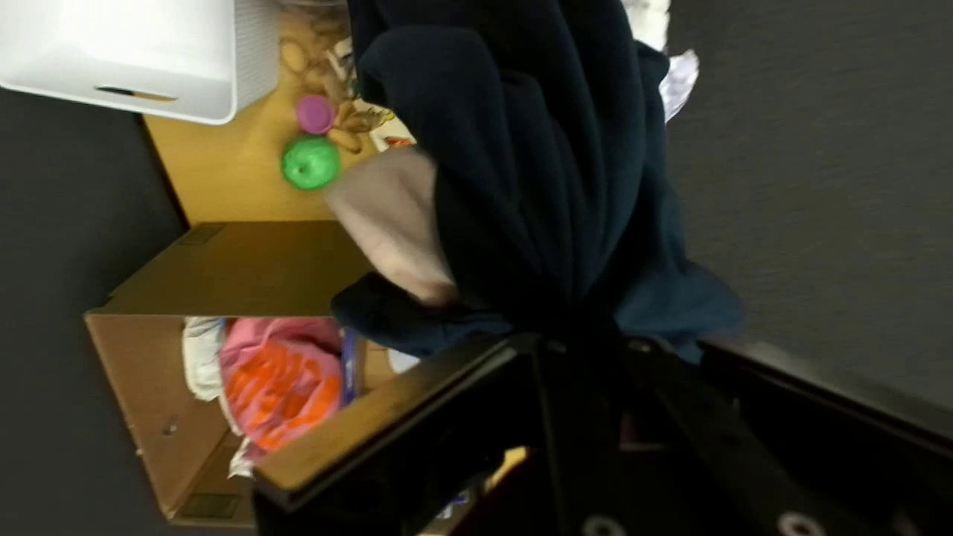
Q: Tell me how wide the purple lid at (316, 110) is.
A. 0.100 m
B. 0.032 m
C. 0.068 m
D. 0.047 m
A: D
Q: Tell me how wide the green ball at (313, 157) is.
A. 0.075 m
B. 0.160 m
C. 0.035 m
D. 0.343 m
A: A
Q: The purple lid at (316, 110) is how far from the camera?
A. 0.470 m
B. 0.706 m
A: B
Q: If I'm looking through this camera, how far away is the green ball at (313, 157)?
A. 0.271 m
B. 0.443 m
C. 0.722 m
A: C
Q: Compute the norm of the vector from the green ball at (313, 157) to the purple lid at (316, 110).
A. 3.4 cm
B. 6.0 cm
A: B
